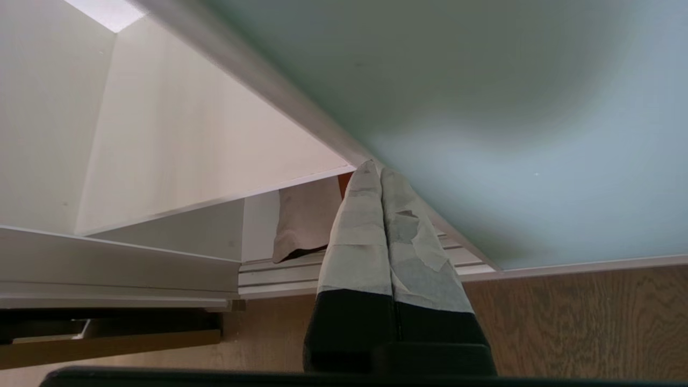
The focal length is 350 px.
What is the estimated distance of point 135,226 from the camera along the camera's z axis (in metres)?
0.77

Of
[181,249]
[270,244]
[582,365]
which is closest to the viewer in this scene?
[582,365]

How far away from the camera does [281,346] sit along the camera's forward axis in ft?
3.28

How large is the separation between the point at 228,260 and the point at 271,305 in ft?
0.62

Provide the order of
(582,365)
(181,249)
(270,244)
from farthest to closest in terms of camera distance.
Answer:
(270,244) > (181,249) > (582,365)

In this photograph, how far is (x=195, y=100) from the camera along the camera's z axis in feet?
1.95

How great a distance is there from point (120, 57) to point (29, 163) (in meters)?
0.30

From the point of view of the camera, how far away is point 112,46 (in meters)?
0.79

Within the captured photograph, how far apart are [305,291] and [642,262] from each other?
769 mm

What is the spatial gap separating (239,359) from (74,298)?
0.52 meters

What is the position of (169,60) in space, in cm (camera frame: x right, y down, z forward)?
(-34.4, -26.3, 67.0)

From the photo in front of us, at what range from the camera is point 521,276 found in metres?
0.77

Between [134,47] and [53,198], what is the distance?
359mm

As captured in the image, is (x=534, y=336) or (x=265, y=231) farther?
(x=265, y=231)

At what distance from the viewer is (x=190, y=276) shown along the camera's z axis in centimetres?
90.2

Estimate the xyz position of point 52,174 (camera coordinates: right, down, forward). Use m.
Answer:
(-0.560, -0.039, 0.653)

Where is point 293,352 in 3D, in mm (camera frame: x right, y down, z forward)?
(-150, 444, 976)

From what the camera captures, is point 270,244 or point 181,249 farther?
point 270,244

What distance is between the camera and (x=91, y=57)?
2.448 ft

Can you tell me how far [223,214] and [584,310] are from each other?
928 millimetres

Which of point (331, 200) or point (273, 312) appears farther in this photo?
point (273, 312)

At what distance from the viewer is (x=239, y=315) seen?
1.10 metres

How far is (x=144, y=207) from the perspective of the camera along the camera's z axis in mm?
577
